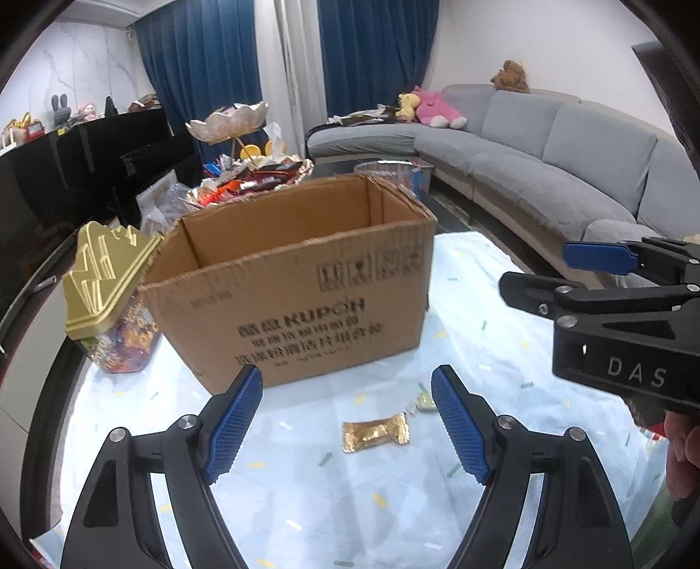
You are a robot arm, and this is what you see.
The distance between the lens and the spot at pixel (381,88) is 202.1 cm.
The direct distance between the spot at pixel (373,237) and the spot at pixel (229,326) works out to 12.7 cm.
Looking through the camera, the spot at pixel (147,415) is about 23.1 cm away.
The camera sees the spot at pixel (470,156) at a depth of 109.2 cm.
